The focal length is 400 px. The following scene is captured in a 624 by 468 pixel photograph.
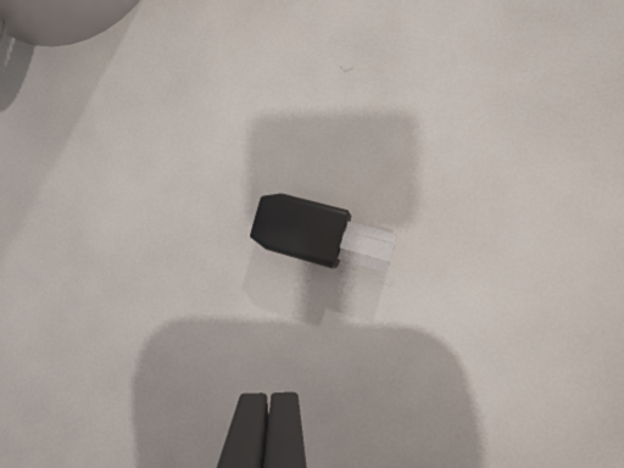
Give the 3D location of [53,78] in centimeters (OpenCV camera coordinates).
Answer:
(-9.8, -5.9, 15.2)

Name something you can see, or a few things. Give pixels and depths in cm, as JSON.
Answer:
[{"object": "plug", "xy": [318, 233], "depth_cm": 11.7}]

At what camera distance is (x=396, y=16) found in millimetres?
131

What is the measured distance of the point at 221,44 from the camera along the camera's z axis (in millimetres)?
141

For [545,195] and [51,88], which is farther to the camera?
[51,88]

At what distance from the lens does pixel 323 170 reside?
0.131 meters

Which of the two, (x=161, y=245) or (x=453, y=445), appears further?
(x=161, y=245)

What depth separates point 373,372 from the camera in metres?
0.123

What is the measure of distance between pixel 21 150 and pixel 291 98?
105 millimetres

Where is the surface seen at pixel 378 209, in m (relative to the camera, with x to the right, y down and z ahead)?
(0.021, -0.008, 0.127)

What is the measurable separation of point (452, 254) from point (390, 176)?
31mm

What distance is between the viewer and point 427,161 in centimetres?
12.5

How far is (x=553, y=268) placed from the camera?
11.7 centimetres

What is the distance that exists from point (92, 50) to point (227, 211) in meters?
0.082

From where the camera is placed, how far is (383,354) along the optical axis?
123 millimetres

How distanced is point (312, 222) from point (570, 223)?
75mm

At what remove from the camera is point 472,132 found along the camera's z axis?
0.124m
